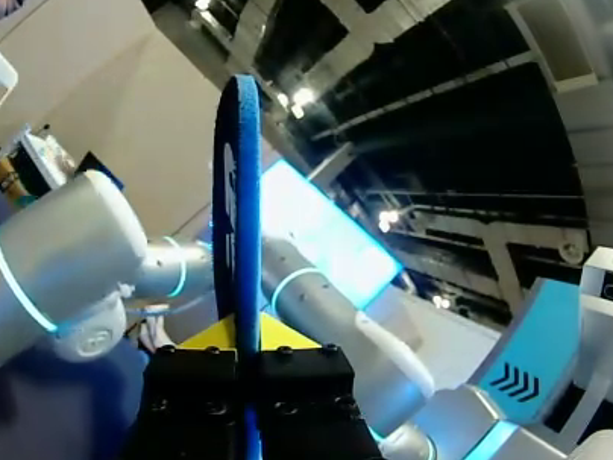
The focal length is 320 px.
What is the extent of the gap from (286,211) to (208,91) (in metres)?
1.143

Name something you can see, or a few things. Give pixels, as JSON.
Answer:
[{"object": "insole", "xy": [243, 199]}]

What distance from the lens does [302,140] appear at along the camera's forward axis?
7.559 m

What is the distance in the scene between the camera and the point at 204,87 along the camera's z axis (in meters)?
2.165

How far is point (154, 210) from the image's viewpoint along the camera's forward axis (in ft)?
6.845

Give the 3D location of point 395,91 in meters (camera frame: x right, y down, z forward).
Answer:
(1.571, -2.258, 4.936)

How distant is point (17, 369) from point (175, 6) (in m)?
8.402

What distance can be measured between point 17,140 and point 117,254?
1.793 meters

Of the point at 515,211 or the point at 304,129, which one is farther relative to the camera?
the point at 304,129

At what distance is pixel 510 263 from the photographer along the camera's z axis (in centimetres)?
586.0

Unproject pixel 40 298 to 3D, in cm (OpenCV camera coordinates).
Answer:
(-18.5, 5.7, 16.7)

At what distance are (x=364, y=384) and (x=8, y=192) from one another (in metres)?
1.916

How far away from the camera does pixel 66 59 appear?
1647 mm

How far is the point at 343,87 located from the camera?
18.617ft

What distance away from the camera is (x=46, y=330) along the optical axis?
0.179 metres

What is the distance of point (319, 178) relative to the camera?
7140mm

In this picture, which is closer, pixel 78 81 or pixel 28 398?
pixel 28 398

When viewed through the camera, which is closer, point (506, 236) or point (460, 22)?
point (460, 22)
